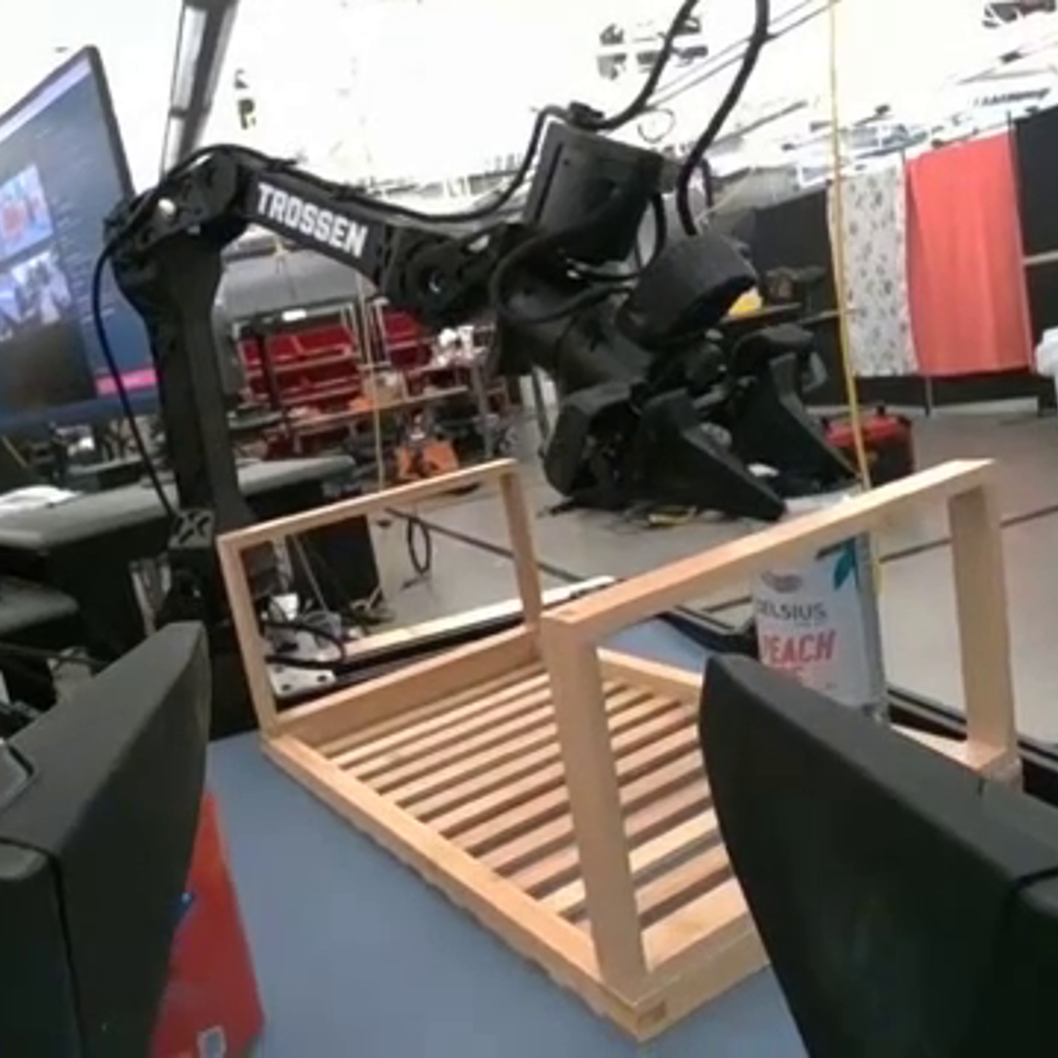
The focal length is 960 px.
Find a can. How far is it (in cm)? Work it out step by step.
Location: (812, 598)
Opposite edges: (759, 639), (876, 627)
Span in the image = √((876 - 759)² + (639 - 627)²) = 118 px
Actual span ≈ 5.4 cm
Distance = focal length · actual span / span in the image = 960 · 5.4 / 118 = 43.9 cm
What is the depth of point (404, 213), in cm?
59.8
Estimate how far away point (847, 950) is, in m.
0.09
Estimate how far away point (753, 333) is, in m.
0.50
